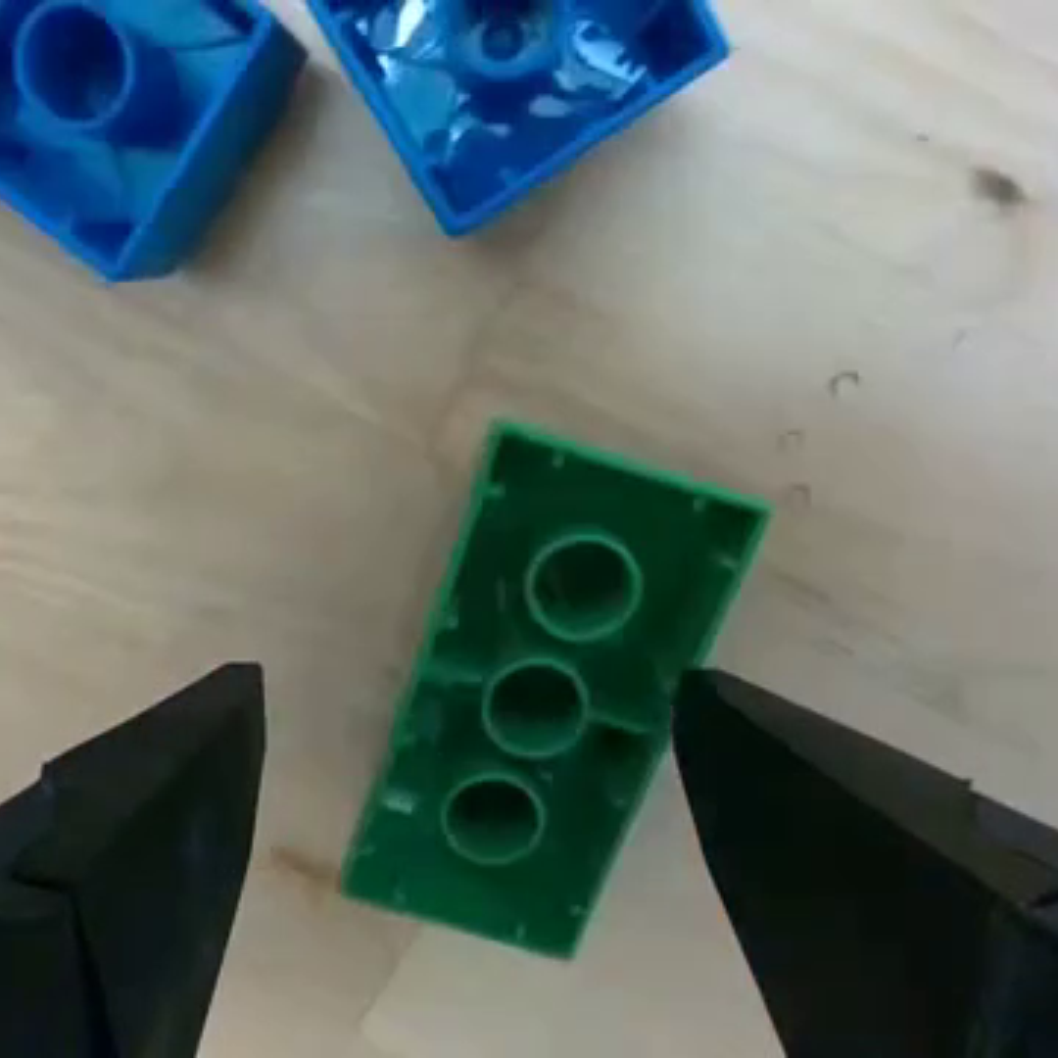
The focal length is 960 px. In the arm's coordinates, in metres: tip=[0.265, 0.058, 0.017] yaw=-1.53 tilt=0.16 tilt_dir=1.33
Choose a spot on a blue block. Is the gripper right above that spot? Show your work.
Blue block: at (501, 83)
Where the gripper would land: (487, 687)
Offset right in the image ≈ -0.001 m
Offset up in the image ≈ 0.065 m
Image right, in the arm's axes = (cos(yaw), sin(yaw)) = (cos(-1.53), sin(-1.53)) = (0.041, -0.999)
Image up, in the arm's axes = (-sin(yaw), cos(yaw)) = (0.999, 0.041)
Move = offset right × image right + offset up × image up = -0.001 × (0.041, -0.999) + 0.065 × (0.999, 0.041) = (0.065, 0.004) m
Target = tip + move = (0.265, 0.058) + (0.065, 0.004) = (0.330, 0.062) m
Length of the move = √(0.065² + 0.004²) = 0.065 m
Lined up (within 0.02 m)? 0.065 ≥ 0.02, so no
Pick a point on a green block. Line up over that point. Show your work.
Green block: at (606, 548)
Where the gripper would land: (487, 687)
Offset right in the image ≈ 0.012 m
Offset up in the image ≈ 0.018 m
Image right, in the arm's axes = (cos(yaw), sin(yaw)) = (cos(-1.53), sin(-1.53)) = (0.041, -0.999)
Image up, in the arm's axes = (-sin(yaw), cos(yaw)) = (0.999, 0.041)
Move = offset right × image right + offset up × image up = 0.012 × (0.041, -0.999) + 0.018 × (0.999, 0.041) = (0.018, -0.011) m
Target = tip + move = (0.265, 0.058) + (0.018, -0.011) = (0.283, 0.047) m
Length of the move = √(0.018² + (-0.011)²) = 0.021 m
Lined up before the move (within 0.02 m)? 0.021 ≥ 0.02, so no
